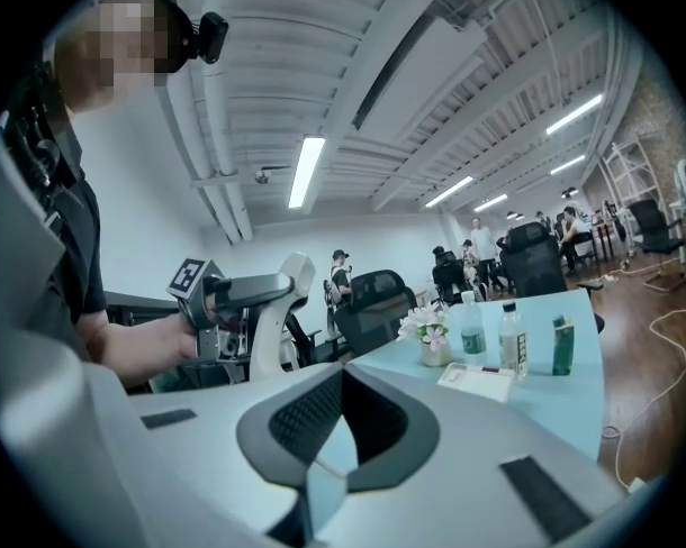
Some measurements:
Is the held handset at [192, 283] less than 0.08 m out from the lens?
no

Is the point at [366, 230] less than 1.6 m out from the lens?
no

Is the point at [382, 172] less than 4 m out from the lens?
yes

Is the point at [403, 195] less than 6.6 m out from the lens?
yes

